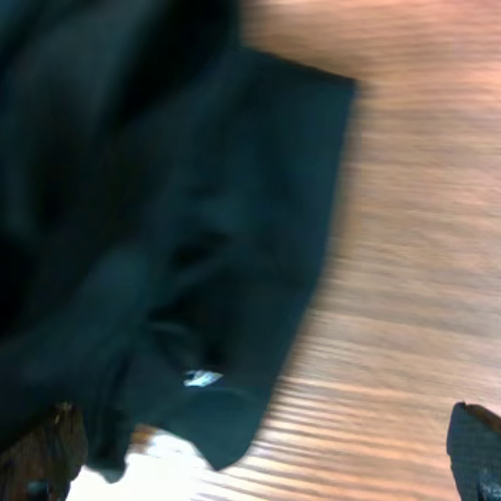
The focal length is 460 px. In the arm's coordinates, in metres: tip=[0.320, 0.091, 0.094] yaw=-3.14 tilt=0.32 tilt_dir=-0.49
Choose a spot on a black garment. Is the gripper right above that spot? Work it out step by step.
Black garment: at (107, 148)
Where the gripper would land: (337, 272)
Error right in the picture ~ -0.095 m
Error up in the picture ~ 0.049 m
Picture right, in the arm's axes = (cos(yaw), sin(yaw)) = (cos(-3.14), sin(-3.14)) = (-1.000, -0.002)
Picture up, in the arm's axes = (-sin(yaw), cos(yaw)) = (0.002, -1.000)
Move = error right * picture right + error up * picture up = -0.095 * (-1.000, -0.002) + 0.049 * (0.002, -1.000) = (0.095, -0.049) m
Goal = tip + move = (0.320, 0.091) + (0.095, -0.049) = (0.415, 0.042) m
Length of the move = sqrt(0.095**2 + (-0.049)**2) = 0.107 m
Lined up (within 0.02 m)? 0.107 >= 0.02, so no
